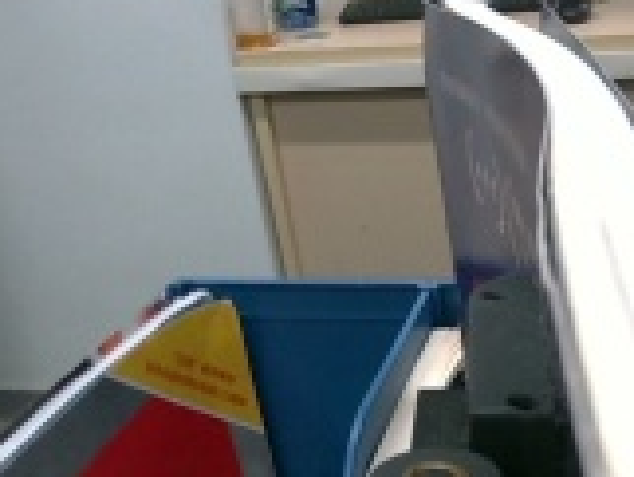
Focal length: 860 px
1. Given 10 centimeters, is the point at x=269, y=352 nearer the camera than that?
Nope.
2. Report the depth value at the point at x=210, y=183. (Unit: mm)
It's 1547 millimeters away.
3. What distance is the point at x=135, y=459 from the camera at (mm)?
Somewhere near 241 millimeters.
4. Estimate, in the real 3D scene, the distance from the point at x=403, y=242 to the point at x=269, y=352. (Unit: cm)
Somewhere around 123.7 centimeters.
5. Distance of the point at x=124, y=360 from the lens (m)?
Looks like 0.243 meters.
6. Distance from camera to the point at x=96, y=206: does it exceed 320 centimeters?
Nope.
